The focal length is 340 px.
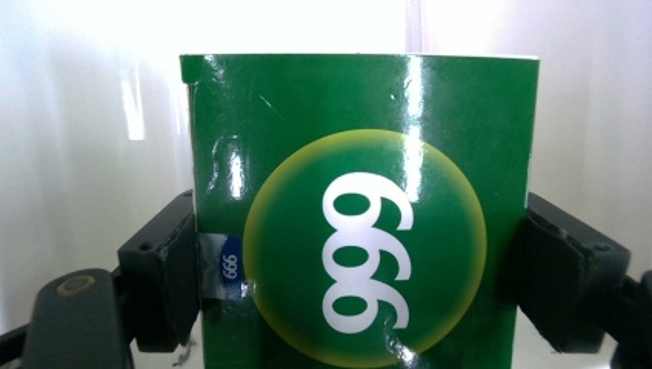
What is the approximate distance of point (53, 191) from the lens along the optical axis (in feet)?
0.59

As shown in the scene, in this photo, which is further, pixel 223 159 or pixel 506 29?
pixel 506 29

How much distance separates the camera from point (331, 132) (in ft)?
0.24

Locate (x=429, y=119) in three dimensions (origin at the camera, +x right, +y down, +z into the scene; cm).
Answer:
(2.3, -1.4, 7.3)

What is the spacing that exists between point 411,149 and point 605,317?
0.166 ft

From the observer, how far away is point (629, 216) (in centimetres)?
25.3

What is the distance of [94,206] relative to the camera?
185 mm

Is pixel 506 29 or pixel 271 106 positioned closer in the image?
pixel 271 106

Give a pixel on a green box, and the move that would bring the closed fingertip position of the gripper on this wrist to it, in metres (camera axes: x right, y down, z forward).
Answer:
(362, 214), offset (-0.001, 0.000, -0.037)

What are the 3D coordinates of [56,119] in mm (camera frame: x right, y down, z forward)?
(-144, -35, 178)

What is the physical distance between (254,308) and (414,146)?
53 mm

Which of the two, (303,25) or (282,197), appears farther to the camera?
(303,25)

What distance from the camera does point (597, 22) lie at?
0.762 ft

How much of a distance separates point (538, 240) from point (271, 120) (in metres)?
0.07

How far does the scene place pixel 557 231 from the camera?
0.07 metres

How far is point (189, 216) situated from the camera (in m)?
0.08

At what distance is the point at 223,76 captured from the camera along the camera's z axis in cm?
7.1

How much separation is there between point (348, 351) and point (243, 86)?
6.6cm
